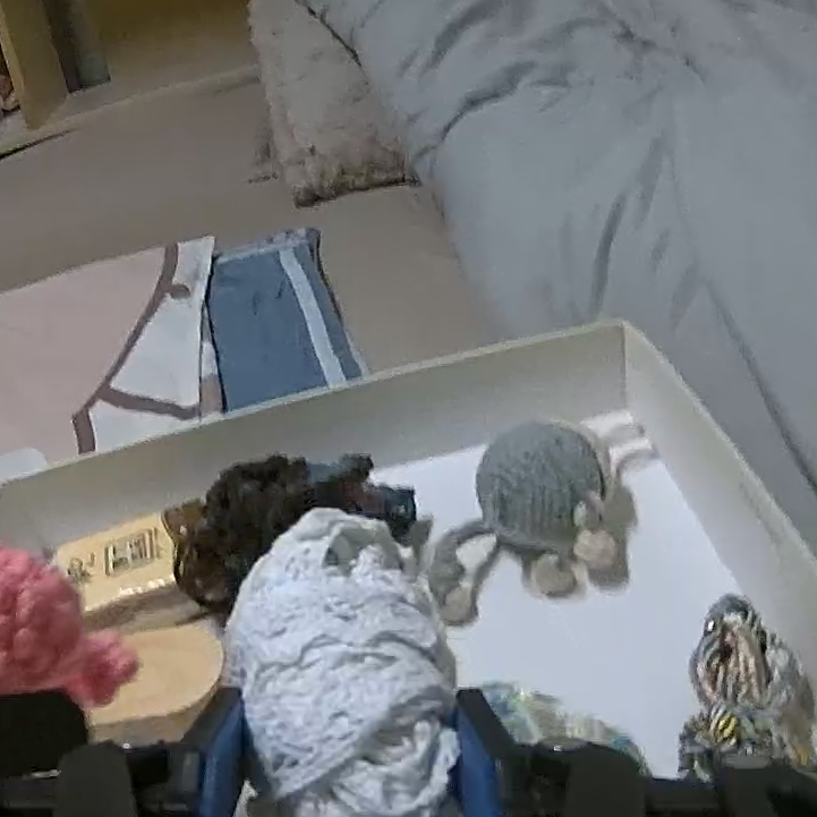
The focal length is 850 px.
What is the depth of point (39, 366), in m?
0.56
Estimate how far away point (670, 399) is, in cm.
34.3
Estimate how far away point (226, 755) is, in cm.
11.4
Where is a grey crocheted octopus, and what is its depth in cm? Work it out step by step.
Pixel: (542, 477)
Edge pixels: (439, 538), (613, 490)
Size in pixels = √((613 − 439)² + (538 − 490)²) = 180 px
Actual size ≈ 7.2 cm
Depth = focal length × actual size ÷ size in pixels = 850 × 7.2 ÷ 180 = 34.0 cm
